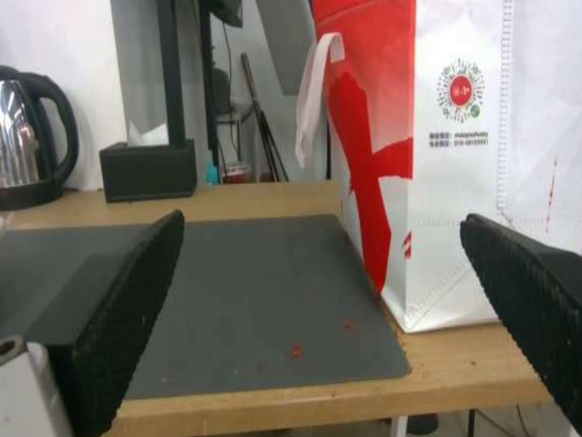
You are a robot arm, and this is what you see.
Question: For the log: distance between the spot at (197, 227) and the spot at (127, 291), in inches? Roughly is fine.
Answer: roughly 23 in

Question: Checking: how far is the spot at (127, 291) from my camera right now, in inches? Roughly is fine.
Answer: The spot at (127, 291) sits about 3 in away.

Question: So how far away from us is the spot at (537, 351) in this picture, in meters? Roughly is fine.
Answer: 0.09 m from the camera.

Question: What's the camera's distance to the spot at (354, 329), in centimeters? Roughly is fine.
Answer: It's roughly 37 cm from the lens.

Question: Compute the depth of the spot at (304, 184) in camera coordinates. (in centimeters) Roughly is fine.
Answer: The camera is 93 cm from the spot at (304, 184).

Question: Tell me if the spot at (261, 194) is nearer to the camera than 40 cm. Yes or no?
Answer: no

